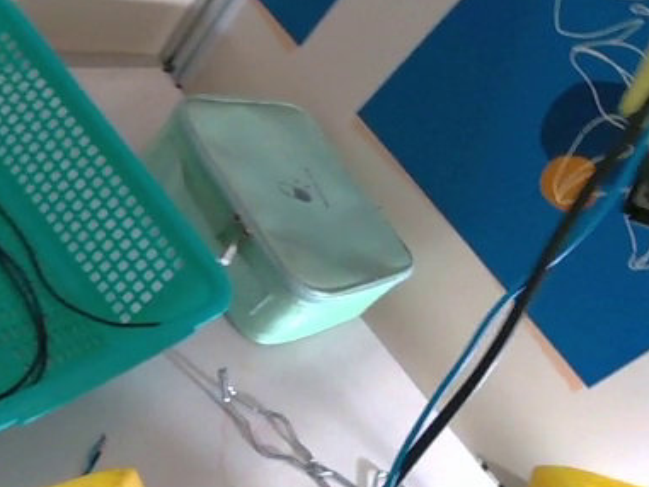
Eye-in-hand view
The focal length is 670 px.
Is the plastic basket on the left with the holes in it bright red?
No, it's teal green.
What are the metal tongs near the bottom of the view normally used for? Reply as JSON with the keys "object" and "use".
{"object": "metal tongs", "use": "gripping and lifting things without touching them by hand"}
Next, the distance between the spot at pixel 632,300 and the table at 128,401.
about 20.3 inches
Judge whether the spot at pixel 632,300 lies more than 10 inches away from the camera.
yes
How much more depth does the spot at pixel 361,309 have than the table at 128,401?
about 8.8 inches
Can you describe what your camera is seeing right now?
A pale green zippered case sits on a light surface, next to a teal plastic basket with a perforated side and a black cable in it. A pair of metal tongs lies nearby, and black and blue cables cross the right side of the view. Behind them are blue panels on a pale wall, one with an orange circle and white string-like lines, and yellow parts poke in at the bottom edge.
